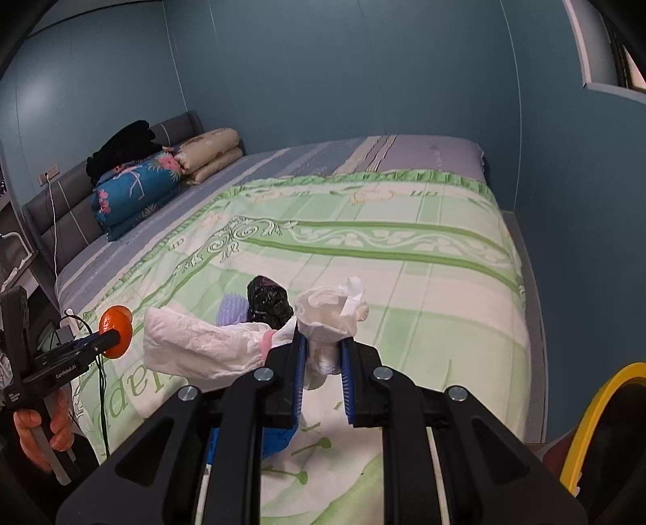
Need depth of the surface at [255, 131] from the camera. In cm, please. About 176.5 cm from the camera.
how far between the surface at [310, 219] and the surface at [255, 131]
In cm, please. approx 162.2 cm
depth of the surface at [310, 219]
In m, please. About 0.566 m.
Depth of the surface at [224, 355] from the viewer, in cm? I'd say 11.4 cm.
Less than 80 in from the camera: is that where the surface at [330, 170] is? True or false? true
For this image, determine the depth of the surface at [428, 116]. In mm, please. Looks like 1186 mm.
